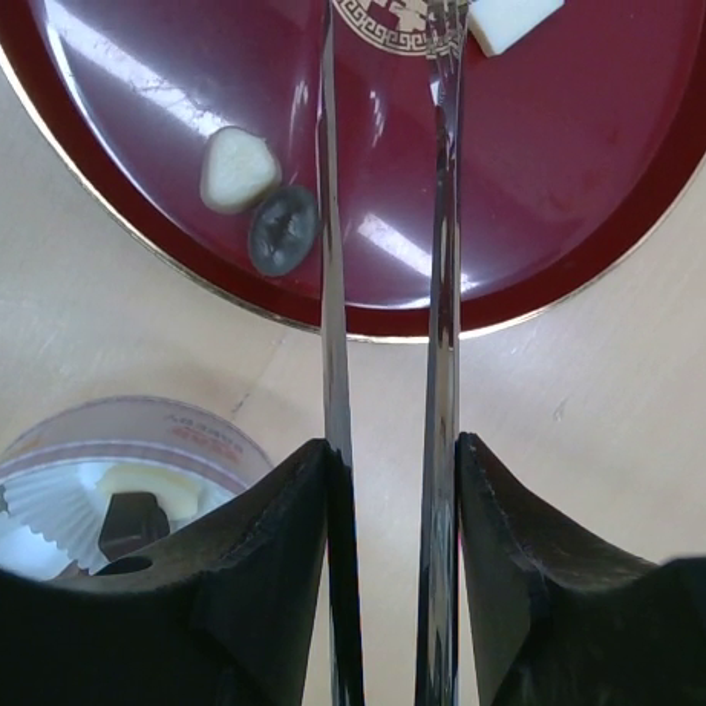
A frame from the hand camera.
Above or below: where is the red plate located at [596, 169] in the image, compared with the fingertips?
Above.
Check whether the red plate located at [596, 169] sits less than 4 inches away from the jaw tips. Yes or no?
No.
